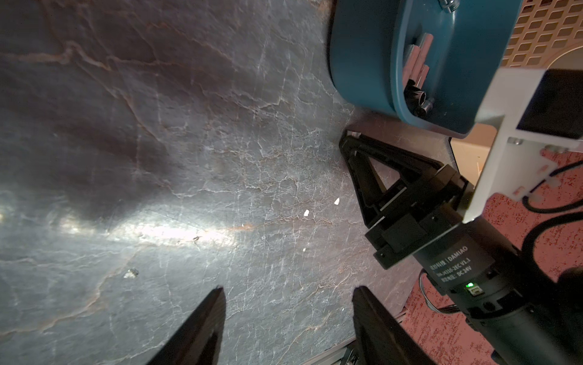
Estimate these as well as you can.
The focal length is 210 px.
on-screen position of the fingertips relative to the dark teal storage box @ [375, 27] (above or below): below
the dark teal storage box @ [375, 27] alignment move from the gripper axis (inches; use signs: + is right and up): 2, 4
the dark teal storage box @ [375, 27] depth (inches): 5
